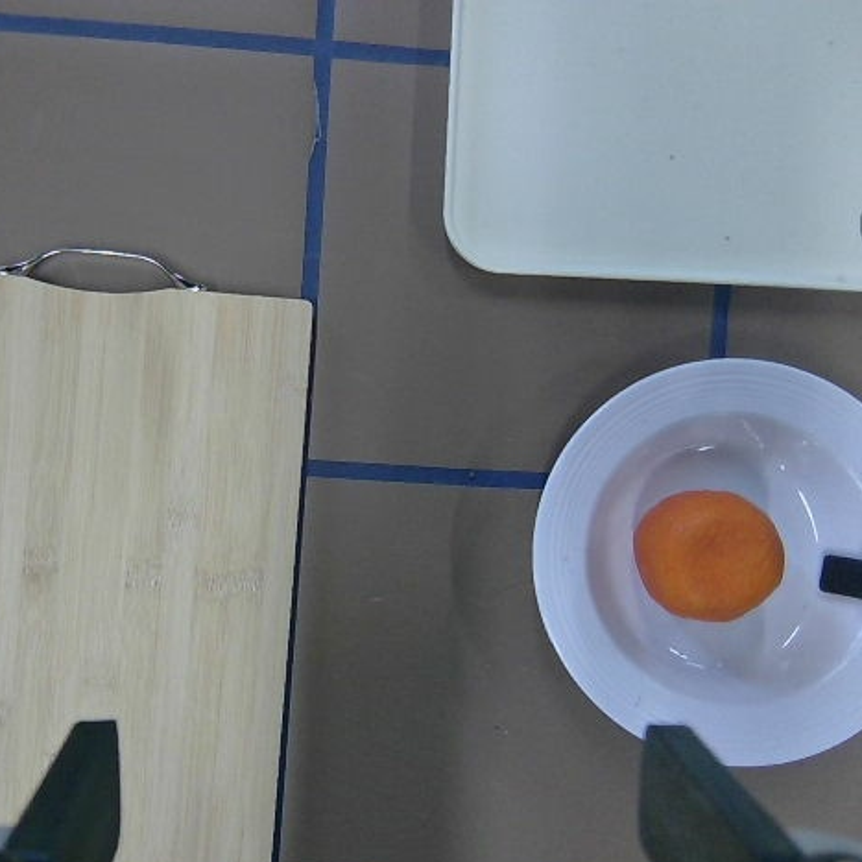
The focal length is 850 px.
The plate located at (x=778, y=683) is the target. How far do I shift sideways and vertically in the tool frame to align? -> To center the plate located at (x=778, y=683) on the tool axis, the gripper moves 267 millimeters to the right and 119 millimeters down.
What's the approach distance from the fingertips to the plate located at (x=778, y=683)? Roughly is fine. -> Measured along the approach axis, the fingertips are short of the plate located at (x=778, y=683) by 333 millimeters.
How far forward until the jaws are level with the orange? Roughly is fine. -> For the fingertips to be even with the orange, the arm must advance 295 millimeters.
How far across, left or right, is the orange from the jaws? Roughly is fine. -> The left/right gap between the gripper fingers and the orange measures 204 millimeters to the right.
